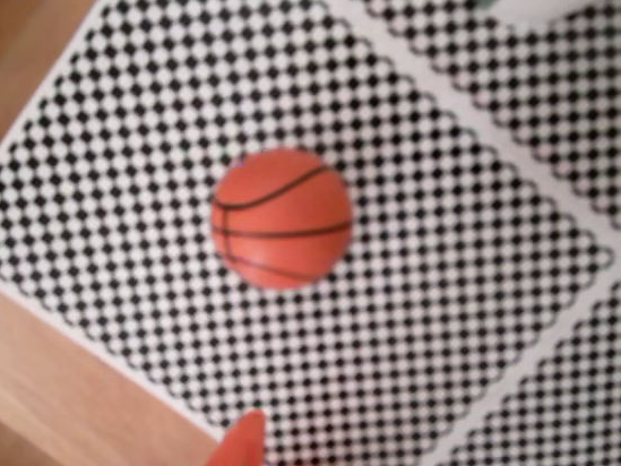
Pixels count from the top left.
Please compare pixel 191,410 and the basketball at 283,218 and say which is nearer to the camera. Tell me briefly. The basketball at 283,218 is nearer the lens.
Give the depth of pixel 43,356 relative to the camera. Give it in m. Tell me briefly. The camera is 0.219 m from pixel 43,356.
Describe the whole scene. An orange ball with black seams rests on a black-and-white checkered surface with plain white borders. Light brown, wood-like areas show at the left, and part of a pale object is visible at the top right. A pointed orange-red tip, likely the gripper's, pokes in at the bottom edge.
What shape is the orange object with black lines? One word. Round
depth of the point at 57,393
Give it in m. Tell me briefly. The depth is 0.224 m.
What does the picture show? A small orange ball with black lines, like a basketball, sits on a black-and-white checkered surface.
